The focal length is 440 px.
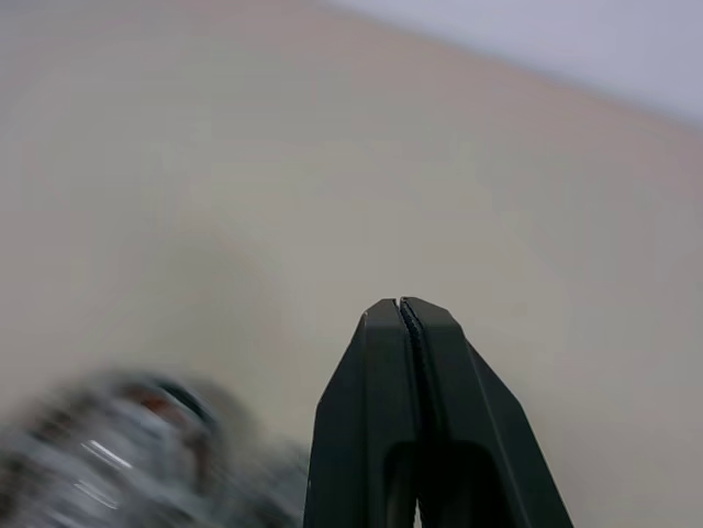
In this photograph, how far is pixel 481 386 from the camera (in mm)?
66

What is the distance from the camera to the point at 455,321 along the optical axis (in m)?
0.078

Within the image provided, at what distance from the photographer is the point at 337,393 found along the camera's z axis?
0.068 meters

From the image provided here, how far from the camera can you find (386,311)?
8.7 cm

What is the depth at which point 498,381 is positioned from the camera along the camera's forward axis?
0.069m

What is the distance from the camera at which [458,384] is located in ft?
0.213

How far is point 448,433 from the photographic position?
0.194ft

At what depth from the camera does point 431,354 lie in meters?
0.070

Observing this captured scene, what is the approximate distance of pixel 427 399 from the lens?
2.54 inches
